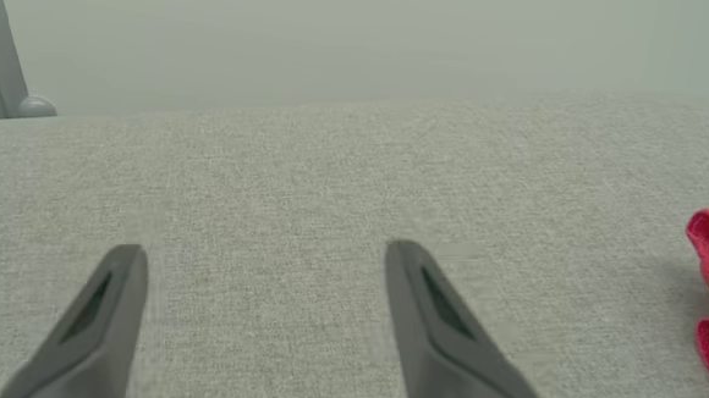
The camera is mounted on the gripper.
### Determine whether the spot at pixel column 620, row 222 is located at a distance greater than 50 centimetres from the camera. Yes or no?
no

### Determine whether the spot at pixel column 580, row 387 is located at a distance greater than 30 centimetres from the camera. Yes or no?
no

### Determine whether the spot at pixel column 503, row 296 is located at a distance greater than 10 centimetres from the camera. Yes or no?
yes

